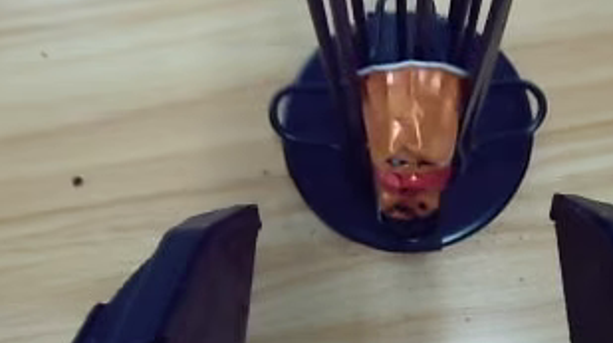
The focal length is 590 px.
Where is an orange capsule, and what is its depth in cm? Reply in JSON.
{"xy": [407, 131], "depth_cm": 16.0}
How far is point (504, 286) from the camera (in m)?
0.25
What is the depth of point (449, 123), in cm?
16.4
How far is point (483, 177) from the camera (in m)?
0.25
